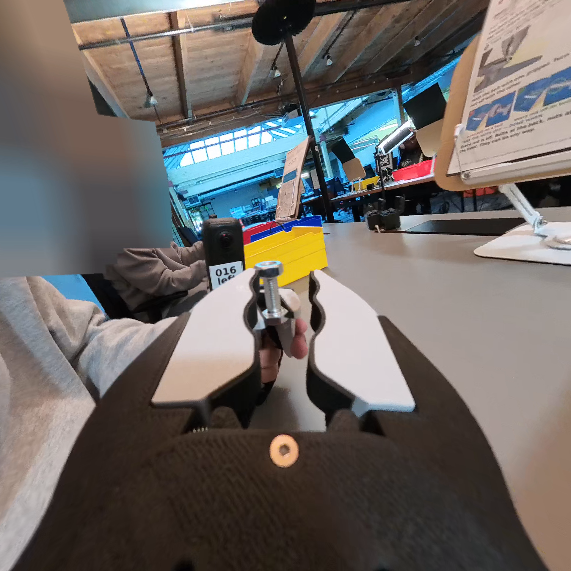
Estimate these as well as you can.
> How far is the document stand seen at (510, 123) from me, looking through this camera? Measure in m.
approximately 0.325 m
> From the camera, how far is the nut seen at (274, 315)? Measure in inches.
approximately 6.1 in
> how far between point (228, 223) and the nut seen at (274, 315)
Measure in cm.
approximately 15.4 cm
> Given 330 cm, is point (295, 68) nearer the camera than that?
yes
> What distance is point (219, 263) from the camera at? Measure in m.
approximately 0.278 m
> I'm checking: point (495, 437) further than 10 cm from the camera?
yes
